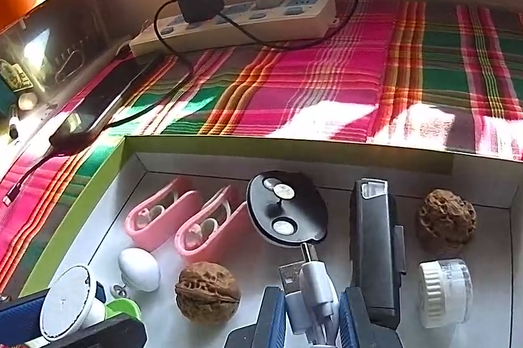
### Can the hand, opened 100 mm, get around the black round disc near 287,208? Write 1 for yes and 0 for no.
1

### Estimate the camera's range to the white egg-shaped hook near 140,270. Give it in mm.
164 mm

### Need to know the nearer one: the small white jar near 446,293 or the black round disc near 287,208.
the small white jar

